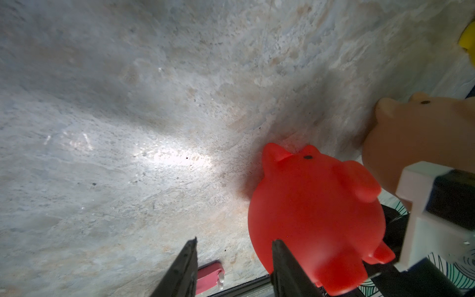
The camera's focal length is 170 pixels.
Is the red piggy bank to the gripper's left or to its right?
right

